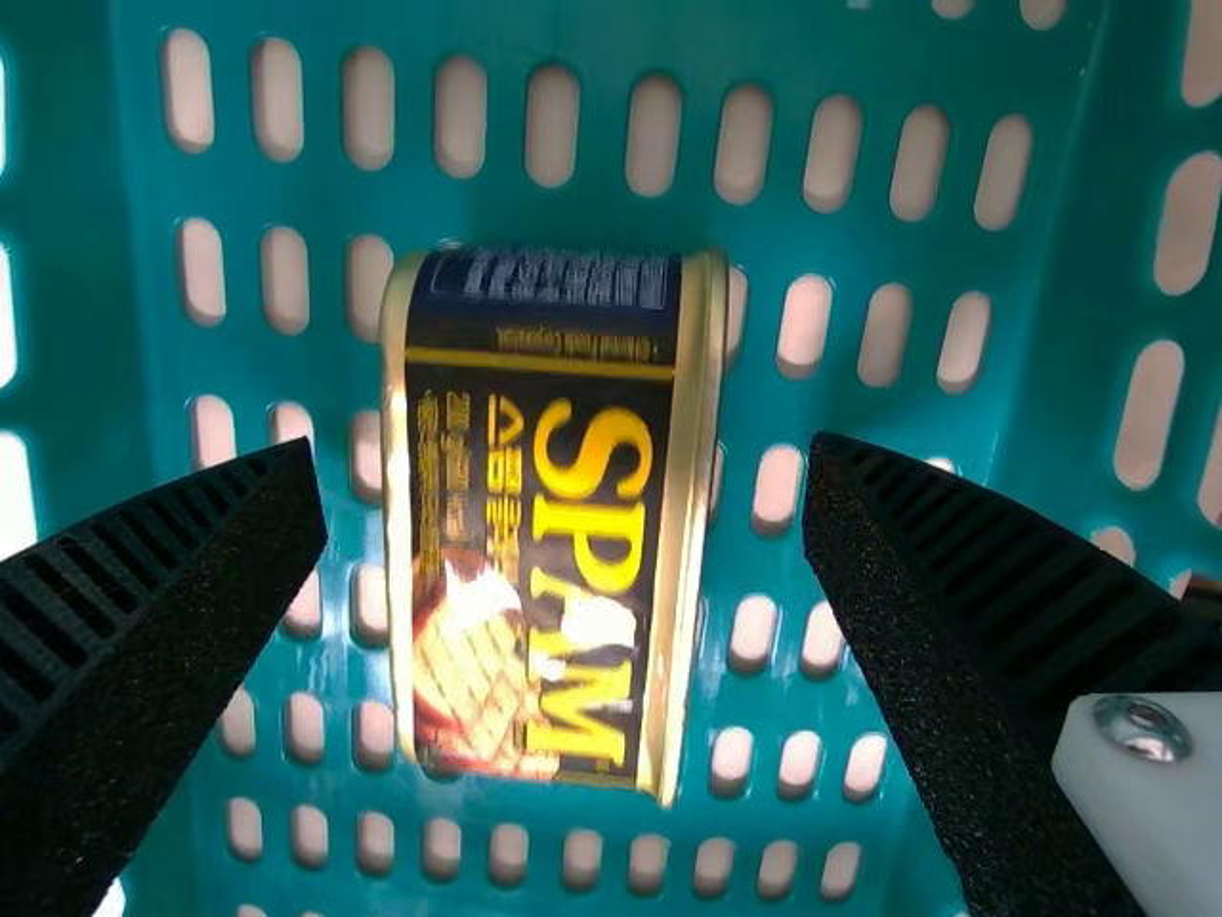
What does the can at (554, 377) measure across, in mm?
50mm

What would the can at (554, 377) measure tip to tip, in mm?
90mm

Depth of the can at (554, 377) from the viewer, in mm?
109mm

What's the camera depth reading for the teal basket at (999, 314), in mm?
161mm

